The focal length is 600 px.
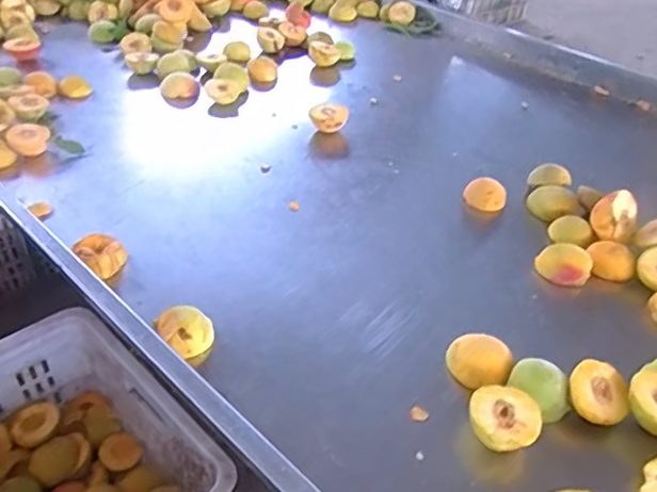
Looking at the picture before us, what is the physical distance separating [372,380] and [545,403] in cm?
16.7

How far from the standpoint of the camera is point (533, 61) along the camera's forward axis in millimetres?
1256

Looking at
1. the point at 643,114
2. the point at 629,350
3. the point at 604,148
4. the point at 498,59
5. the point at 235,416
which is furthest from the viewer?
the point at 498,59

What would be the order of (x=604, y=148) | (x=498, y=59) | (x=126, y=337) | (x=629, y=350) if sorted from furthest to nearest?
(x=498, y=59), (x=604, y=148), (x=629, y=350), (x=126, y=337)

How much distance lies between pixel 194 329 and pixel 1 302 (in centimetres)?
72.2

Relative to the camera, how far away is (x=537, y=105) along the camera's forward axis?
109.6 cm

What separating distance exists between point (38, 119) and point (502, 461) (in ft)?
2.711

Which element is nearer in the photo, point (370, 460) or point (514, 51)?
point (370, 460)

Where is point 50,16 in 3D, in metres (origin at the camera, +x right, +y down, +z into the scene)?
(-0.590, -0.488, 1.265)

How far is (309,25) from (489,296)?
85.8cm

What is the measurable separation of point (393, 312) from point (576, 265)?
23.7 centimetres

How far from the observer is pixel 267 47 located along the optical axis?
1182mm

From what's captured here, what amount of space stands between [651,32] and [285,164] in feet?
7.261

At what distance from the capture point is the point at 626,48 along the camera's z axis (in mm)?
2436

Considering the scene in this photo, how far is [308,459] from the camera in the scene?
537 millimetres

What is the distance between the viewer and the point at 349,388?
600mm

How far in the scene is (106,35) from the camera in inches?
46.92

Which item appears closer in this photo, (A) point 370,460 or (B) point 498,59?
(A) point 370,460

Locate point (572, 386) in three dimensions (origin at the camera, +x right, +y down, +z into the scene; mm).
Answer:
(235, 135, 575)

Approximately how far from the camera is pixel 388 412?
1.905 ft

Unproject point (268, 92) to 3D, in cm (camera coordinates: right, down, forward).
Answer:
(-11.1, -28.4, 109.7)

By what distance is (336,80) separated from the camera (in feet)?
3.773

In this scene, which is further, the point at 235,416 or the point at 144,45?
the point at 144,45
